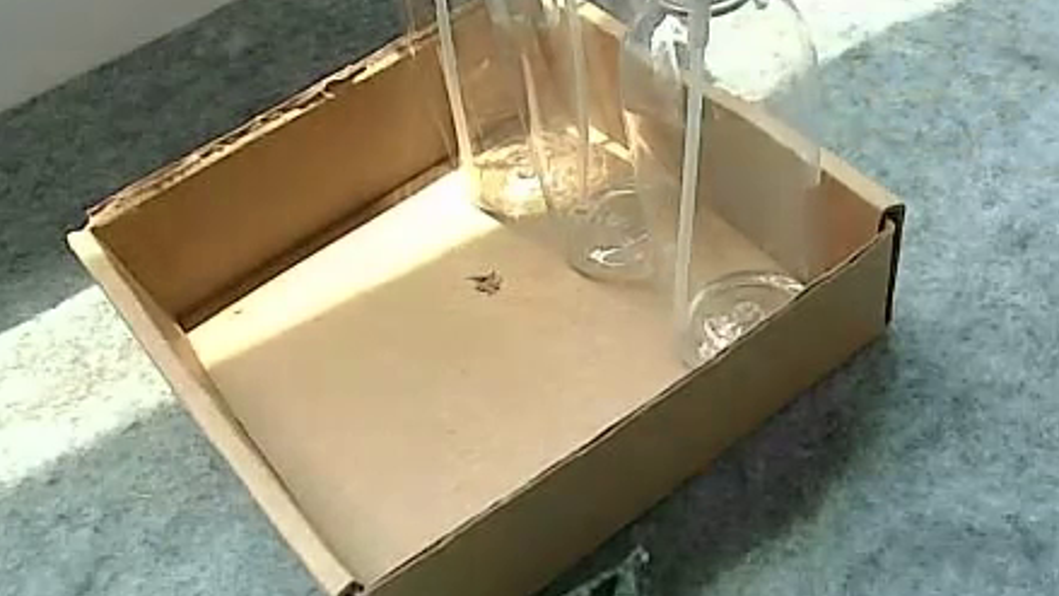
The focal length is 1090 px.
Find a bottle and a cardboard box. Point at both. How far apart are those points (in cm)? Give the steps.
Bottle: at (717, 56), depth ~ 21.2 cm
Cardboard box: at (445, 411), depth ~ 28.4 cm
Gap in the image plane ~ 9.6 cm
Depth gap = 28.4 - 21.2 = 7.2 cm
Distance = sqrt(gap in the image plane**2 + depth gap**2) = sqrt(9.6**2 + 7.2**2) = 12.0 cm
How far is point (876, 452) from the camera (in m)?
0.260
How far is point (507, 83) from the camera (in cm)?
28.9
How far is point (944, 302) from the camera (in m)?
0.285
